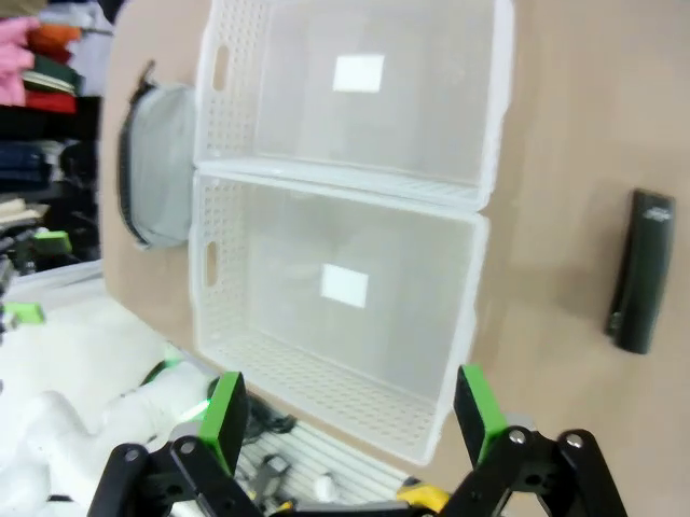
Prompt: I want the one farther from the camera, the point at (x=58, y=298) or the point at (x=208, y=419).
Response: point at (x=58, y=298)

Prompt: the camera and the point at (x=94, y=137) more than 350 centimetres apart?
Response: no

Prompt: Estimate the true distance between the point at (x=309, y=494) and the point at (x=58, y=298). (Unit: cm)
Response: 145.6

